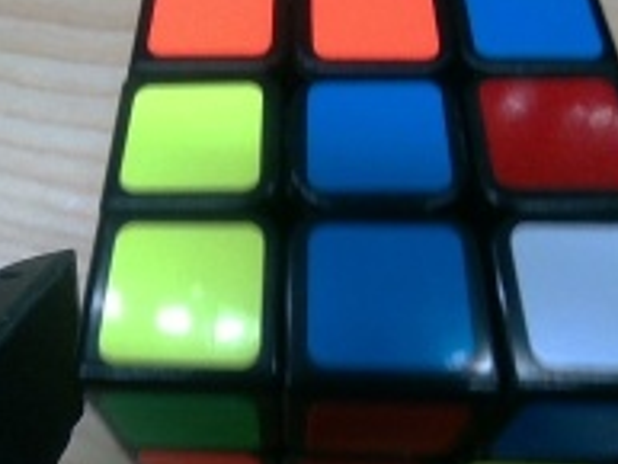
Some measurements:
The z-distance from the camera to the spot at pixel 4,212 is 5.4 inches.
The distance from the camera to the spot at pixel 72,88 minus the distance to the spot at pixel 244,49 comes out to 3.3 inches.
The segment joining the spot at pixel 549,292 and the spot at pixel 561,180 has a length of 0.4 inches.
